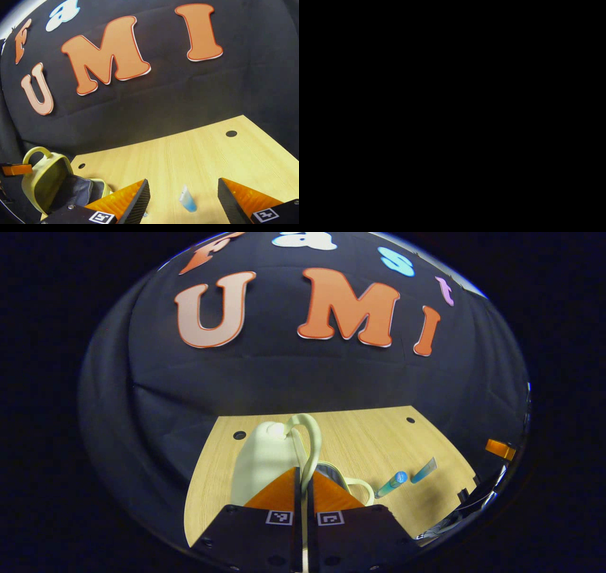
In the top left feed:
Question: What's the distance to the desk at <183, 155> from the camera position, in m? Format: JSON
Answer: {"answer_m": 0.550}

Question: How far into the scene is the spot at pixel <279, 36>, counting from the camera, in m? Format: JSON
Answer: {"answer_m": 0.373}

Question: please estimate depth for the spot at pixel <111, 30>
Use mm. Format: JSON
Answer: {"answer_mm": 498}

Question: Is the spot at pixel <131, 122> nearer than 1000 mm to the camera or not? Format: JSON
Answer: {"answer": true}

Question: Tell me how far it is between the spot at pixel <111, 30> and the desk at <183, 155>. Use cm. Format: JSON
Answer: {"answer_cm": 65.8}

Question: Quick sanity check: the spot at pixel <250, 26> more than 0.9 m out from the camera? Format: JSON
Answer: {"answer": false}

